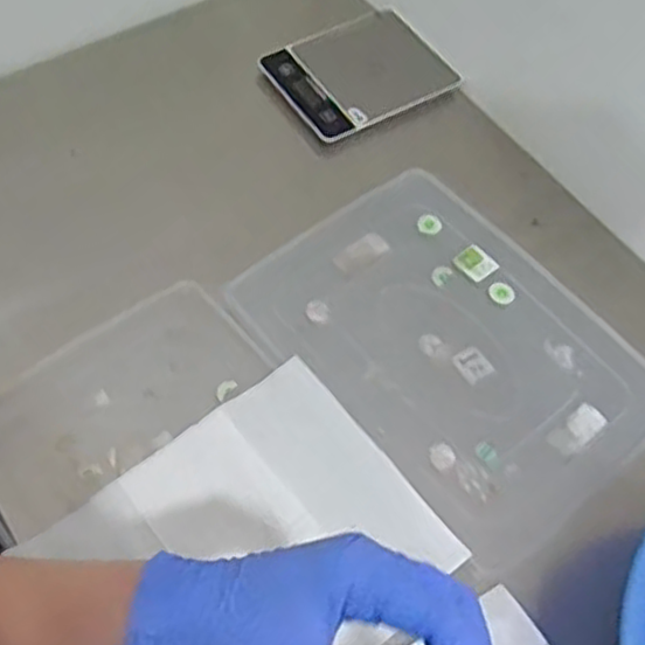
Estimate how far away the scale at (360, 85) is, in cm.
93.6
